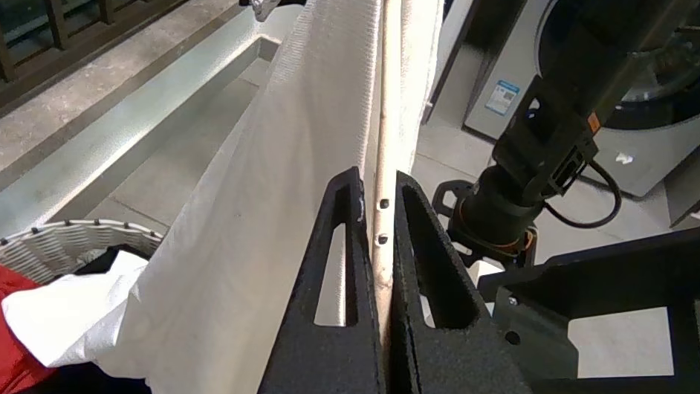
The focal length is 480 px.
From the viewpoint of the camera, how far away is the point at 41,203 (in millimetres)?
925

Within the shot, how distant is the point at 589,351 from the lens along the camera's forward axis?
1.193m

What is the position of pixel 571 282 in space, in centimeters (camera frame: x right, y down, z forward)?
(12.1, 4.7, 26.8)

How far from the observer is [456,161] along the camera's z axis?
58.40 inches

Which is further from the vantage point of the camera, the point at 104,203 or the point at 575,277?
the point at 104,203

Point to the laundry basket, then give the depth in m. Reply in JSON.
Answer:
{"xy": [70, 242], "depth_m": 0.680}

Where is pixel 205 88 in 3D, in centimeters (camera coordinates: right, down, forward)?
(-41.6, -30.9, 135.9)

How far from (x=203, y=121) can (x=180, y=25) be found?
0.278m

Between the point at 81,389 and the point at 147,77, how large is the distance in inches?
28.13

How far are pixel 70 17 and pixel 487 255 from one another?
0.929 meters

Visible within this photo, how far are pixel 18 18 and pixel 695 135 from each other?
161.0 cm

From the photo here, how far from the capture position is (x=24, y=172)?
812mm

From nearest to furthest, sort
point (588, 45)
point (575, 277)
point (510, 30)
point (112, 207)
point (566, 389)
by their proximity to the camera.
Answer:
1. point (566, 389)
2. point (575, 277)
3. point (588, 45)
4. point (112, 207)
5. point (510, 30)

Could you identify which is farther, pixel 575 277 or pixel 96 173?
pixel 96 173

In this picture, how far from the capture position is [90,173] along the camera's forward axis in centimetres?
102.9

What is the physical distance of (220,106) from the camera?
140.6 centimetres

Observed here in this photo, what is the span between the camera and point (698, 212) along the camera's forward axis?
4.792ft

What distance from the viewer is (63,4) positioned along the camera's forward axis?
3.000 feet
